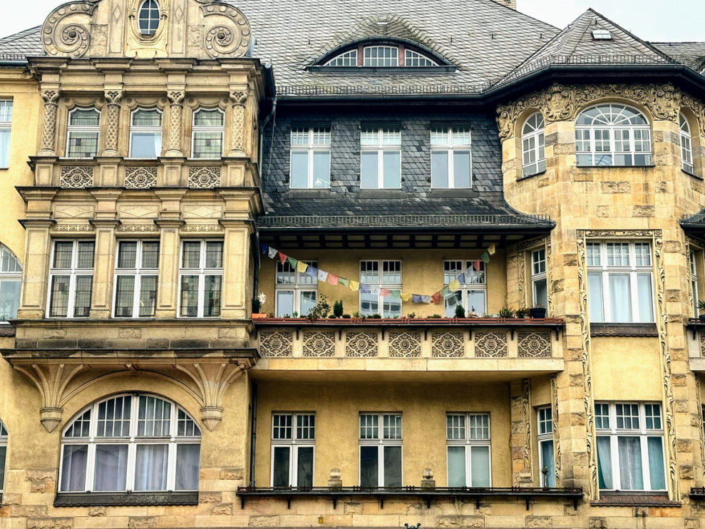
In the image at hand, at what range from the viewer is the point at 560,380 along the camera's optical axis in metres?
24.4

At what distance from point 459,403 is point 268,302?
5210 mm

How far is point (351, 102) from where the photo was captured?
27735 mm

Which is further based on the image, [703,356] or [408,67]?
[408,67]

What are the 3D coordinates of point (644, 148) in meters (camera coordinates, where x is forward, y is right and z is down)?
(25.93, 6.94, -2.75)

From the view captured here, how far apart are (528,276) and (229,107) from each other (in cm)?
813

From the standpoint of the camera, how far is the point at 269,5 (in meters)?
33.3

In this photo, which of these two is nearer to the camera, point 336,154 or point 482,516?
point 482,516

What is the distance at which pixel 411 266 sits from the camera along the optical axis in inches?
1057

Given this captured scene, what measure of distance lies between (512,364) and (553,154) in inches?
203

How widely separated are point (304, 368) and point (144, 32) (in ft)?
29.5

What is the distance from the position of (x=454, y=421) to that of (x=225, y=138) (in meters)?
8.56

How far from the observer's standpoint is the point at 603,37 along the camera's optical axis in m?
27.3

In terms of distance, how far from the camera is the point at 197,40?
85.8 feet

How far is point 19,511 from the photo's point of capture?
23.6 meters

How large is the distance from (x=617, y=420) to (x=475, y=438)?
3.39 m

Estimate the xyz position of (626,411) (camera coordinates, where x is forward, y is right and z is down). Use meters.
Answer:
(24.24, 6.08, 3.25)

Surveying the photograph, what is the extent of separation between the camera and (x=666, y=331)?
24.6 meters

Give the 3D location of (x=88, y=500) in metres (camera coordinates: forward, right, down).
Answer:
(23.82, -5.74, 5.13)

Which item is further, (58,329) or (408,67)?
(408,67)

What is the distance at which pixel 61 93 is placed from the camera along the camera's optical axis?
25.8 metres
